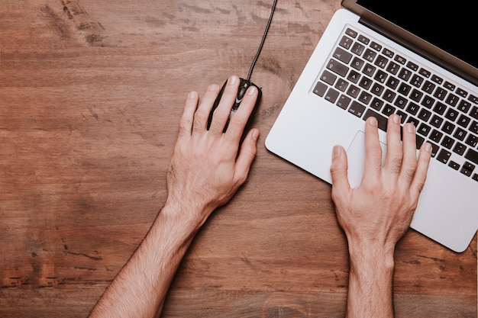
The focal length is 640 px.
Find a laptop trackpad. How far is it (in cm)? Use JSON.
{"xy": [359, 159], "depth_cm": 89.6}
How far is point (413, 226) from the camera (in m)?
0.890
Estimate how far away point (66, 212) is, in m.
0.908
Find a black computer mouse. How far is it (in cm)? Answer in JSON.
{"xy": [237, 103], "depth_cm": 90.3}
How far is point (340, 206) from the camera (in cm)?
88.5
